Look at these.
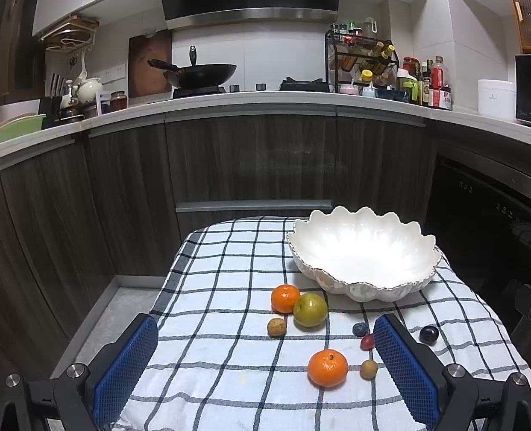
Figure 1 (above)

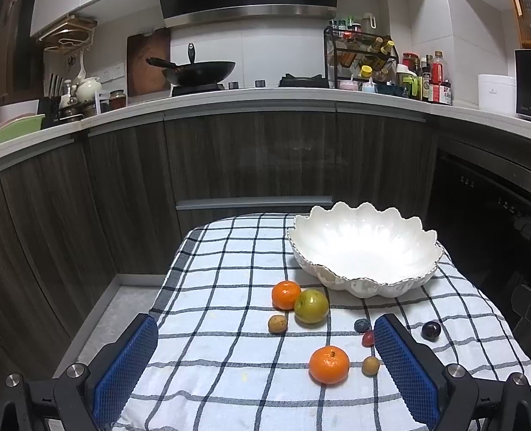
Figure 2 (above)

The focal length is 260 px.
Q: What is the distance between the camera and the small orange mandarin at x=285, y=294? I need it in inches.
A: 14.4 in.
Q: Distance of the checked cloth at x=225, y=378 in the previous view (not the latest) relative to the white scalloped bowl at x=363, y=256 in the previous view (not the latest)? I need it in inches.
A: 14.2 in.
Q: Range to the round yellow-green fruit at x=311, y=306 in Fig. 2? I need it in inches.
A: 12.9 in.
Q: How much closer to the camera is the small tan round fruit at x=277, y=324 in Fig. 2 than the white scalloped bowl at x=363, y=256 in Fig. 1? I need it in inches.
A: 7.1 in.
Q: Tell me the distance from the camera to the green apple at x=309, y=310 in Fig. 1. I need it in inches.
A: 13.0 in.
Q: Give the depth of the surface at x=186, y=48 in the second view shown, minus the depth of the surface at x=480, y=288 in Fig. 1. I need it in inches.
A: 24.0 in.
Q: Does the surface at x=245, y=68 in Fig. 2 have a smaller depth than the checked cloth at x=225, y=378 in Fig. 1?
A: Nope.
